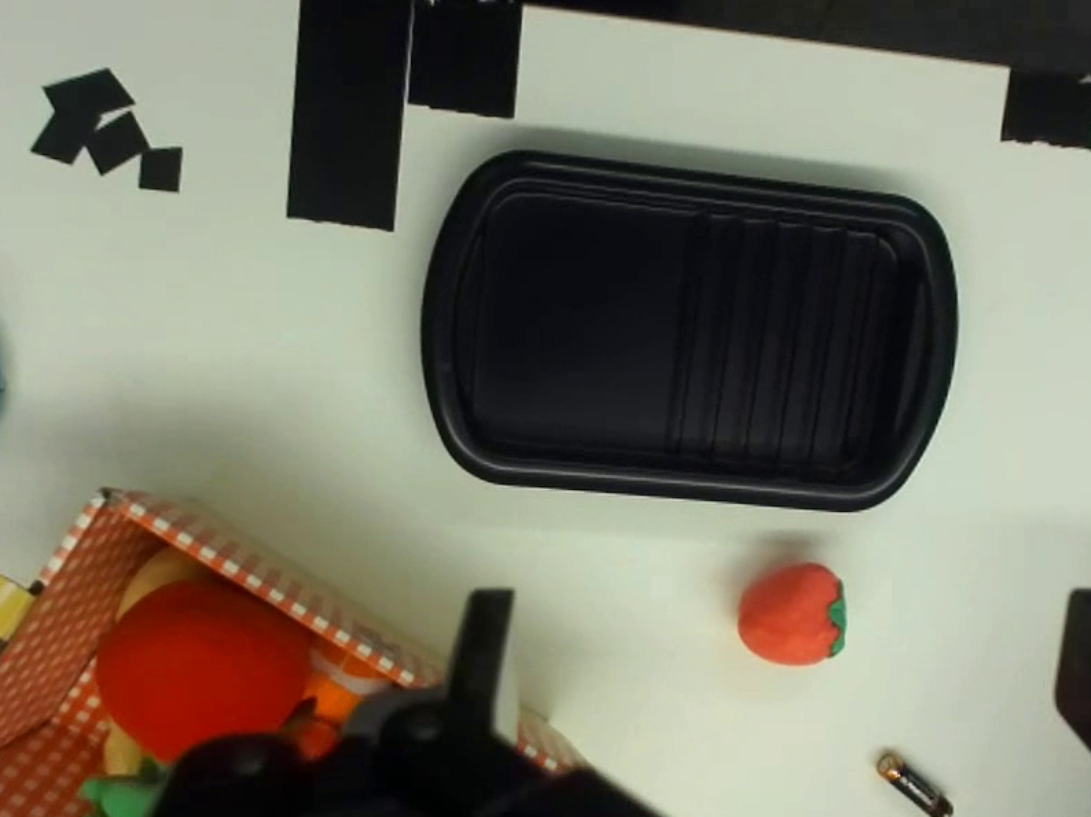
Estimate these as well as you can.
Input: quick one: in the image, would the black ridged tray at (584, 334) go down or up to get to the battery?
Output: down
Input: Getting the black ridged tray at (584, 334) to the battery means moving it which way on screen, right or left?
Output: right
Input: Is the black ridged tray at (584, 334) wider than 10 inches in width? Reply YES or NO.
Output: NO
